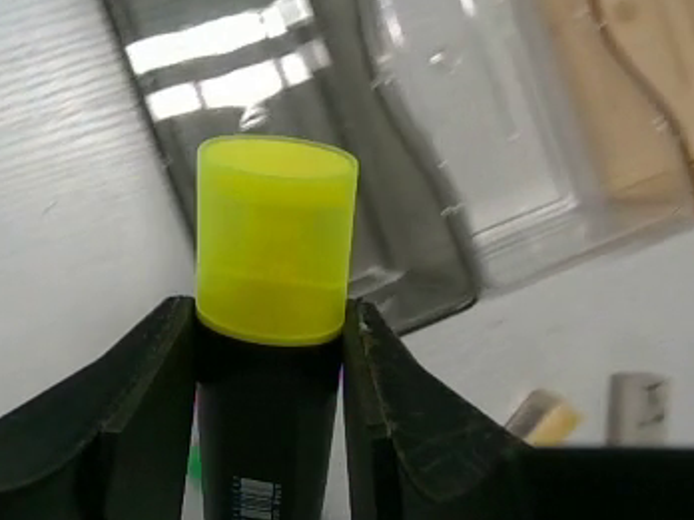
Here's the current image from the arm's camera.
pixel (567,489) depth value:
3.8 centimeters
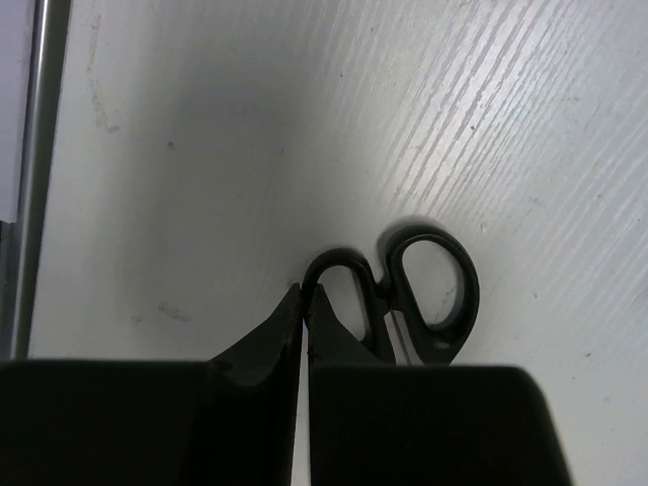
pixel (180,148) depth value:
13.7 centimeters
